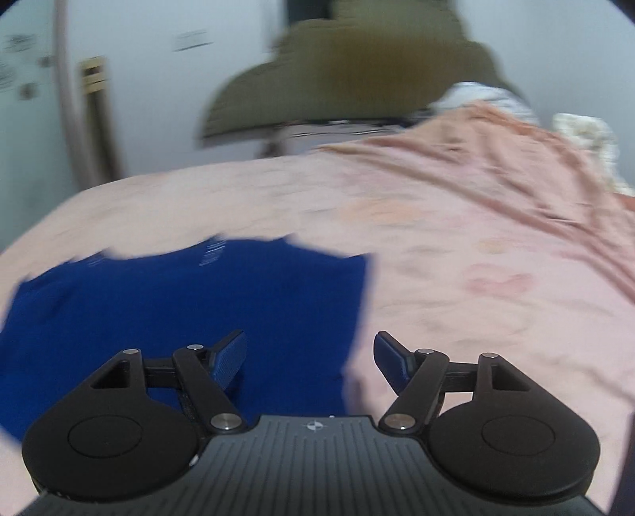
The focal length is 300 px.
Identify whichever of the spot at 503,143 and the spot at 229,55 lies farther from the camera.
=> spot at 229,55
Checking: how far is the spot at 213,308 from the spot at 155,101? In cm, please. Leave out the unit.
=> 142.9
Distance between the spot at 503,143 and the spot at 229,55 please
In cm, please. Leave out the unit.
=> 127.0
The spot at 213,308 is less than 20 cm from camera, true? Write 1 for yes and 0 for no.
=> 0
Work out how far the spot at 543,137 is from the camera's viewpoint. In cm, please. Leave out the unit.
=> 47.5
